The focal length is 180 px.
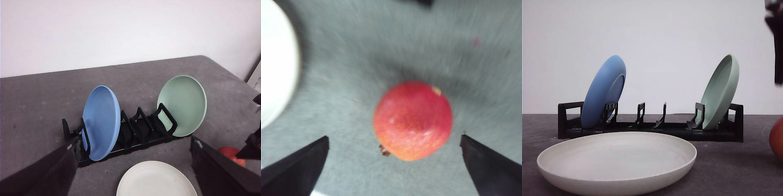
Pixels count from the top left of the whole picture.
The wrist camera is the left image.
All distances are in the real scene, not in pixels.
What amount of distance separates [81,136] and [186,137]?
0.346 metres

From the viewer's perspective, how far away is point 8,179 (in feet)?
0.247

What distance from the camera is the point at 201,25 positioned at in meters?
1.007

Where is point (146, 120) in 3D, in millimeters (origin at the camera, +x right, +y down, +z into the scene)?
(33, 72, 579)

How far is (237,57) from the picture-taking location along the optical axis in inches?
52.54

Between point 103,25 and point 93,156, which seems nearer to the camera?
point 93,156

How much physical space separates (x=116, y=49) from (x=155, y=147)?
51.1 cm

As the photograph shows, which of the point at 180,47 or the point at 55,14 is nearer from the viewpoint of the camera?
the point at 55,14

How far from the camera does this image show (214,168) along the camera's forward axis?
9.2cm

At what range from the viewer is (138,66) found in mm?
956

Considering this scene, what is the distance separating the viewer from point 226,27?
1.091 m

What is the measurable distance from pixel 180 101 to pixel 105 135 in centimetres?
28.6

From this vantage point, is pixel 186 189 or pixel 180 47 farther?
pixel 180 47

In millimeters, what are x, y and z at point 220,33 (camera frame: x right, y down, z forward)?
(504, -383, 1103)

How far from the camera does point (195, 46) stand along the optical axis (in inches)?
43.05

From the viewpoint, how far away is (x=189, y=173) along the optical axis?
1.765 ft

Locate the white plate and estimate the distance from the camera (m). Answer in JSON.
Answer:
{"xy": [157, 179], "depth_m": 0.500}

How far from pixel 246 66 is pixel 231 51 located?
32.2 centimetres
